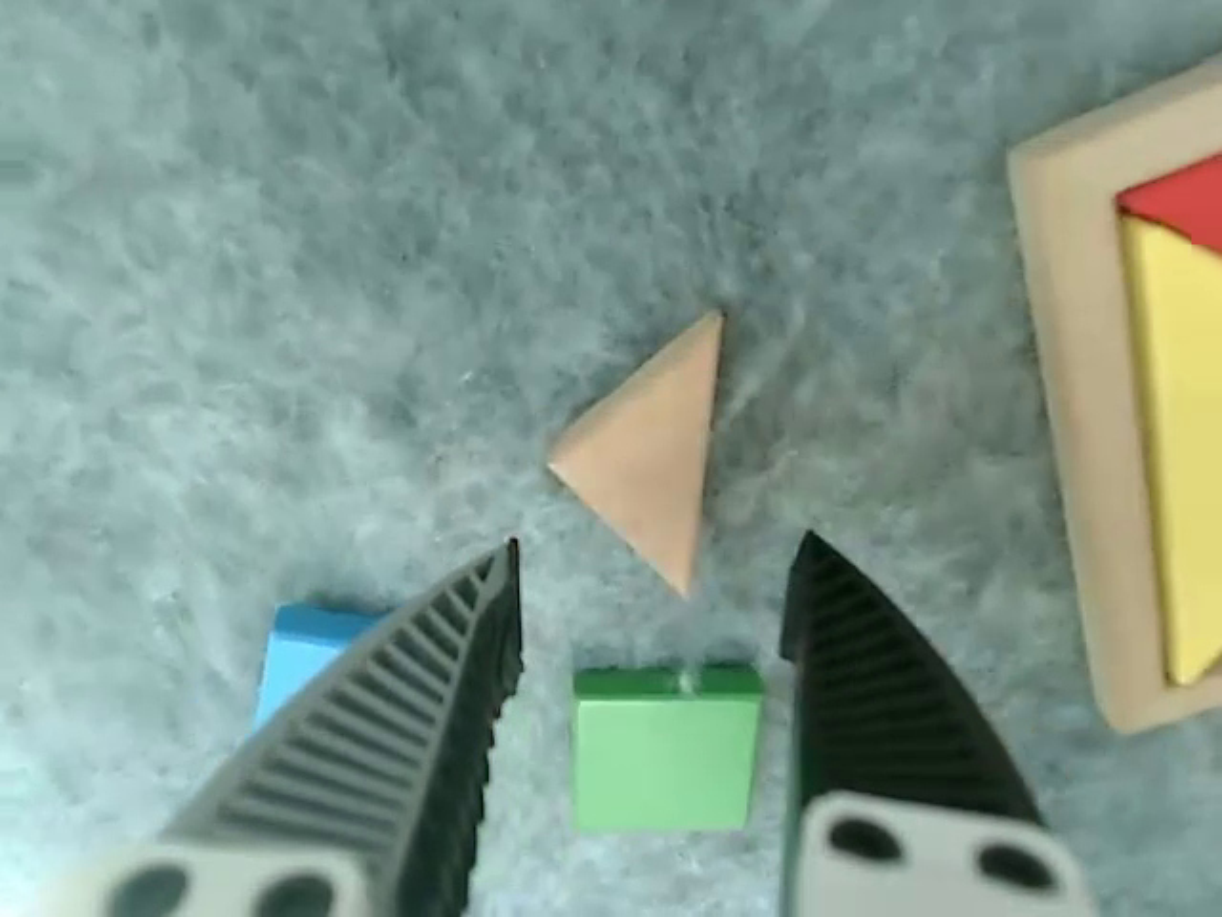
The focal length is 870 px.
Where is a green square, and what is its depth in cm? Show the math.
Location: (669, 744)
Edges: (571, 748), (757, 748)
Size in the image = 757 − 571 = 186 px
True size ≈ 3.4 cm
Depth = focal length × true size / size in the image = 870 × 3.4 / 186 = 15.9 cm
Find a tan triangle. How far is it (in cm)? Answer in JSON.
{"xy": [648, 459], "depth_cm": 13.0}
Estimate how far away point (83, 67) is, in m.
0.110
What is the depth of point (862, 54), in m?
0.112
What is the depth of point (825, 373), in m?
0.133
